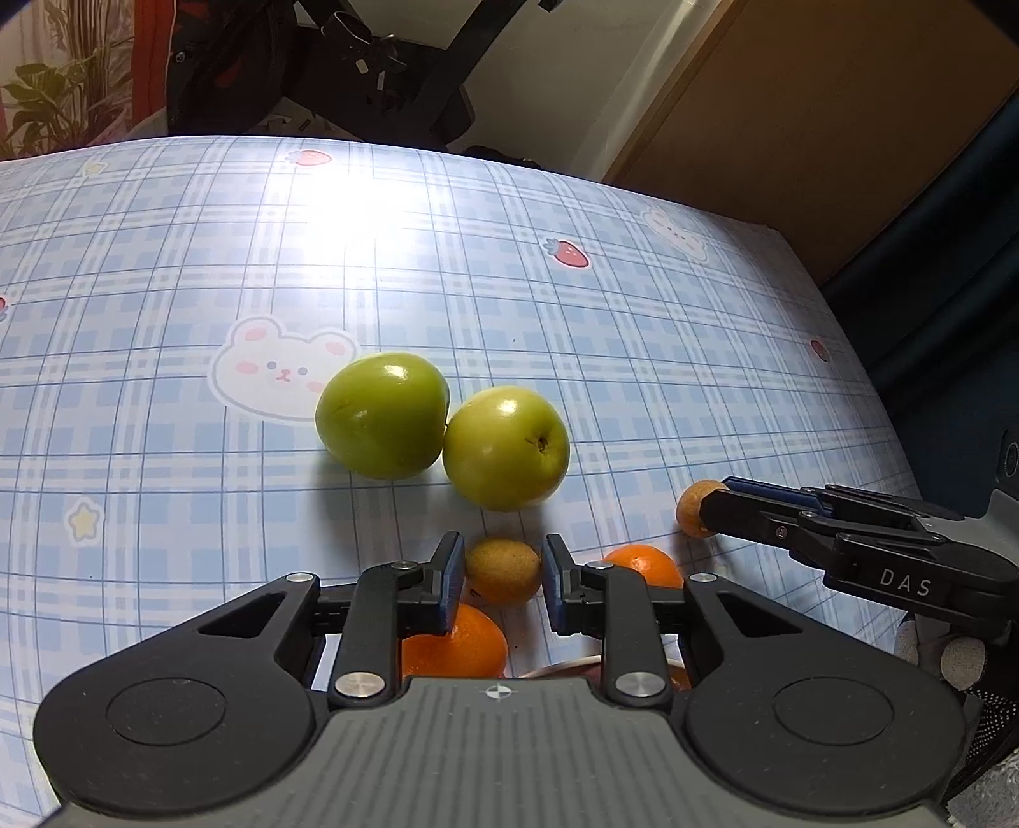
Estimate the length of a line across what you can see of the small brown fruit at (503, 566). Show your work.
Physical size ≈ 2.3 cm
Edge pixels: (503, 538), (503, 607)
Size in pixels = 607 - 538 = 69 px
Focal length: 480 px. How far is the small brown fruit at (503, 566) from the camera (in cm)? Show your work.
Distance from the camera = focal length * physical size / size in pixels = 480 * 2.3 / 69 = 16.0 cm
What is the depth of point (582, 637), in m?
0.176
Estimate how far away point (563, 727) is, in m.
0.049
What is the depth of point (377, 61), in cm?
50.0
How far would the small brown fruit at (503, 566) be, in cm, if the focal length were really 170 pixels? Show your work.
Distance from the camera = focal length * physical size / size in pixels = 170 * 2.3 / 69 = 5.7 cm
